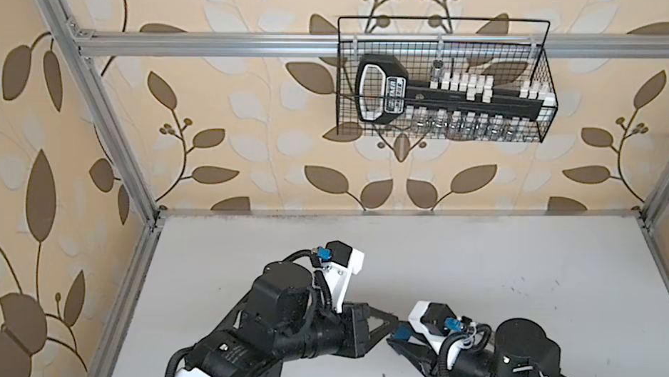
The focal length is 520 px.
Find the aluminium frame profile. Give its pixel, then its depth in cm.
(82, 48), 93.9 cm
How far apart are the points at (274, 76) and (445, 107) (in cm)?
34.6
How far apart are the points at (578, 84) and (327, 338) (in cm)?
74.6
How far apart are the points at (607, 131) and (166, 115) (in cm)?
90.9
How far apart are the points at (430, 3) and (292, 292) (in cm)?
60.8
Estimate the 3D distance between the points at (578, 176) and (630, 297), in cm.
29.5
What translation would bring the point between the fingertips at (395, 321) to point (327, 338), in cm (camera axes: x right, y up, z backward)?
-8.7, -1.0, 9.2
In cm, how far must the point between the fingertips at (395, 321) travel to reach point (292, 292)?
20.6
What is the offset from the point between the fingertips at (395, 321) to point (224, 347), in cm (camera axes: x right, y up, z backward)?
-19.1, -0.9, 17.1
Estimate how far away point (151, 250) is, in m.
1.18
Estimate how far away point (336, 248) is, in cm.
67.4
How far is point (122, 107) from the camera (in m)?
1.06
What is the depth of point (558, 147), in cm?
113.0
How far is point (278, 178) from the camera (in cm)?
119.7
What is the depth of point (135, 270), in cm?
119.1
